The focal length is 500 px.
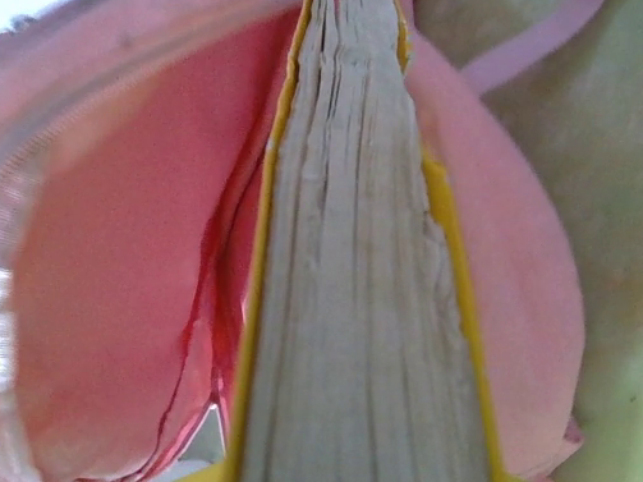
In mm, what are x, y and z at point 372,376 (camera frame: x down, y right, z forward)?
(17, 6, 60)

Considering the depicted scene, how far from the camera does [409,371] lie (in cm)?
6.1

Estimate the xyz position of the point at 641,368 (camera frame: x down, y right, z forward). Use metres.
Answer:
(0.047, 0.119, 0.179)

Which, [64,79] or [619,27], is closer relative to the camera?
[64,79]

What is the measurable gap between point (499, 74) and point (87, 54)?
0.648 feet

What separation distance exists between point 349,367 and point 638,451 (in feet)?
0.562

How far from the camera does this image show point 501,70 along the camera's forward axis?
0.262 metres

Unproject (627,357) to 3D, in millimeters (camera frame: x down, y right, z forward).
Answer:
(44, 116, 184)

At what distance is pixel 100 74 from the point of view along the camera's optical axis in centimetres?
16.5

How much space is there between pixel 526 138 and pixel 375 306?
21.0cm

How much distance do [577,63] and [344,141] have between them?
19.7cm

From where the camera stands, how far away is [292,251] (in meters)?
0.068

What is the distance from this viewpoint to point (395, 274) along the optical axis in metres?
0.068

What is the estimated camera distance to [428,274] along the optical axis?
0.069m

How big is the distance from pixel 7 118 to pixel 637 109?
228 mm

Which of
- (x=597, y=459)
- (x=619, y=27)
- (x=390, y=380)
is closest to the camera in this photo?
(x=390, y=380)

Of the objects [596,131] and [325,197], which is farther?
[596,131]

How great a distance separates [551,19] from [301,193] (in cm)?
22.7

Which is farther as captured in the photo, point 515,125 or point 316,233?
point 515,125

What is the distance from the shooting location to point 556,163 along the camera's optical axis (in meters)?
0.226

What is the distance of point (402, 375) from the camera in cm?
6.1

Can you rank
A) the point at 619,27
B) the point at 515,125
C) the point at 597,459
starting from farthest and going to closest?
the point at 515,125 → the point at 619,27 → the point at 597,459

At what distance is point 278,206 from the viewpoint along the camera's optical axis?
71mm
